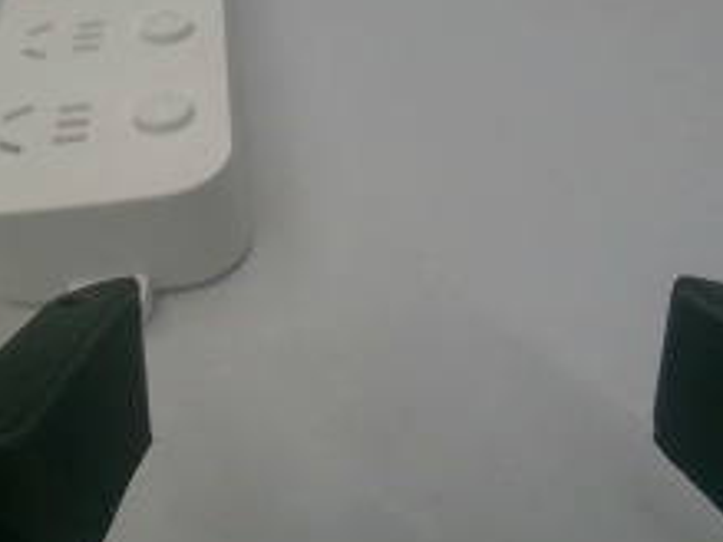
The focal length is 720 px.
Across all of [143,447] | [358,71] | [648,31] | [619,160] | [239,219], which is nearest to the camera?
[143,447]

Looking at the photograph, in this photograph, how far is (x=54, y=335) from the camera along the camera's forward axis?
0.08m

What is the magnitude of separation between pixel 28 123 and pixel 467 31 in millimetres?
162

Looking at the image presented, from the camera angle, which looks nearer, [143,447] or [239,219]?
[143,447]

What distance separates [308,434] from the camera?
15.1 cm

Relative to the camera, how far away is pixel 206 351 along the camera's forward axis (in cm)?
16.5

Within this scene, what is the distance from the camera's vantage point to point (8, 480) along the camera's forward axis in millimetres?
62

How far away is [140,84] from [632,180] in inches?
5.52

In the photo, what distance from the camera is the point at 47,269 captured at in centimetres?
16.2

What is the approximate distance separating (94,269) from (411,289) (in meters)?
0.08

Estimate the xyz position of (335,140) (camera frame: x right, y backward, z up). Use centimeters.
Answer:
(-0.8, -22.0, 4.0)

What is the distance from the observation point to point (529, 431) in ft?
0.51

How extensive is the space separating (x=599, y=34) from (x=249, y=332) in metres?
0.18

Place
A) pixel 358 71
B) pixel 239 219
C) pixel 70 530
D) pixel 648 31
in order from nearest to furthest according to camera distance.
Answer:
pixel 70 530, pixel 239 219, pixel 358 71, pixel 648 31

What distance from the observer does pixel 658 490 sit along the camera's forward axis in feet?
0.48

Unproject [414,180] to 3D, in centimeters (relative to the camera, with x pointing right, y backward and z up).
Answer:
(1.5, -20.9, 2.6)

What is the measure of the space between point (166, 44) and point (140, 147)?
4.6cm

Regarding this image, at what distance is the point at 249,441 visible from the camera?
0.491 ft

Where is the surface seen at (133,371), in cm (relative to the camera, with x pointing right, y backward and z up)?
(-2.9, -8.9, -1.3)

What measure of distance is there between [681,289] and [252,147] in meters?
0.15

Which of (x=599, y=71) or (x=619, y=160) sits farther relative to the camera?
(x=599, y=71)

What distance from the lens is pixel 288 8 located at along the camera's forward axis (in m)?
0.28
